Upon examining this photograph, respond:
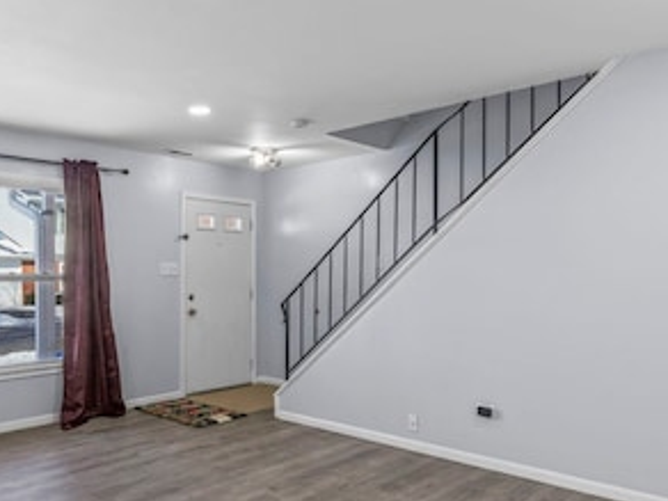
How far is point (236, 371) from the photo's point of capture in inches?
277

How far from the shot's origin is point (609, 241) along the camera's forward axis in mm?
3753

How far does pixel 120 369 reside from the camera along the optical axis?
5.64 m

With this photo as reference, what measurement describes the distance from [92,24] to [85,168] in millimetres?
2672

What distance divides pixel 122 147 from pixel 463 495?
4460mm

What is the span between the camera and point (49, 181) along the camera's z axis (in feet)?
17.1

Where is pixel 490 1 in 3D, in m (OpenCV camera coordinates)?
(0.71, -1.16, 2.90)

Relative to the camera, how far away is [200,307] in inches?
259

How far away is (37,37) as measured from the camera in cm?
309

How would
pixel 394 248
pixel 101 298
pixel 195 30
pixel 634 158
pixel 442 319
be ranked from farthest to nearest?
pixel 394 248 > pixel 101 298 > pixel 442 319 > pixel 634 158 > pixel 195 30

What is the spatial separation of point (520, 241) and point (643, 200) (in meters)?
0.76

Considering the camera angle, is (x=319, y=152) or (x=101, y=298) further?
(x=319, y=152)

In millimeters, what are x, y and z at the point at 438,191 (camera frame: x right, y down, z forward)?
(999, -577, 6035)

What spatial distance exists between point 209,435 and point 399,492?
1.88 m

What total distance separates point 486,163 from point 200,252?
3.18m

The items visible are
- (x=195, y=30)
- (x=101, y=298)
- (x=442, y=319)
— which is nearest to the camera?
(x=195, y=30)

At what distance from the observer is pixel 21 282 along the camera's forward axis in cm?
508

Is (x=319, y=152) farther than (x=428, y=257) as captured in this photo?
Yes

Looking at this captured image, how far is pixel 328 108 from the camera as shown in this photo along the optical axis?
4691 mm

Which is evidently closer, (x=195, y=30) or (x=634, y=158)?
(x=195, y=30)

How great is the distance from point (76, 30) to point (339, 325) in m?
3.14

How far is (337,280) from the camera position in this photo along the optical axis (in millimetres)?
6824

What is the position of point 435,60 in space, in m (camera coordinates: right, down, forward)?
(0.59, -1.14, 3.70)
